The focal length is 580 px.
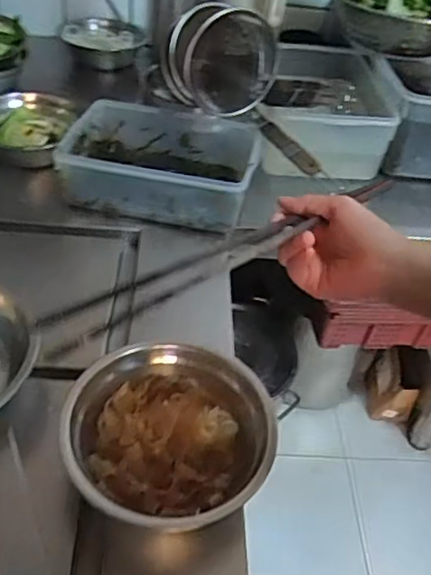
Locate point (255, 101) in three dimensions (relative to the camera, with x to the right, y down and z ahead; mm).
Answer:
(63, -296, 910)

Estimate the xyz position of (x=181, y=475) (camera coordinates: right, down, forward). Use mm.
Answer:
(-31, 171, 533)

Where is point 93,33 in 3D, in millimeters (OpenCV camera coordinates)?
(-272, -564, 1267)

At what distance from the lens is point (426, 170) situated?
99.7cm

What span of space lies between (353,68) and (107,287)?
692 millimetres

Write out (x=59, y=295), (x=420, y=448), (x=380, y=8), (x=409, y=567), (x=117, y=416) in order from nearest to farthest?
(x=117, y=416), (x=59, y=295), (x=380, y=8), (x=409, y=567), (x=420, y=448)

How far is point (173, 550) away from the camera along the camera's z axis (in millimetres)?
523

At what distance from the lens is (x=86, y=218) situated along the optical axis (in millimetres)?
820

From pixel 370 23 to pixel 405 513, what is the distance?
1100mm

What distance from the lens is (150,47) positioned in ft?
4.165

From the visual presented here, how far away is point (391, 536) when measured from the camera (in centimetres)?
136.6

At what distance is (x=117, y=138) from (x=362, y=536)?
3.453 feet

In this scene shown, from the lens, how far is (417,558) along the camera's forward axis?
1.327 metres

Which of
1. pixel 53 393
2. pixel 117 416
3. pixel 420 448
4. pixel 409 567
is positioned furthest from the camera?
pixel 420 448

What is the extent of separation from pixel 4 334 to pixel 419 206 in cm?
67.1

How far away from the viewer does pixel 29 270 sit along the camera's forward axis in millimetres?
794

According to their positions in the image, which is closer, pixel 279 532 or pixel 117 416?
pixel 117 416

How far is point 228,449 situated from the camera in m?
0.563

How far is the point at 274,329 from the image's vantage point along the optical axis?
4.380ft

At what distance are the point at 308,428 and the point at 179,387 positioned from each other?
1.008m

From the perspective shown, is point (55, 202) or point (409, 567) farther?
point (409, 567)

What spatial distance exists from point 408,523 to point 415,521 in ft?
0.053
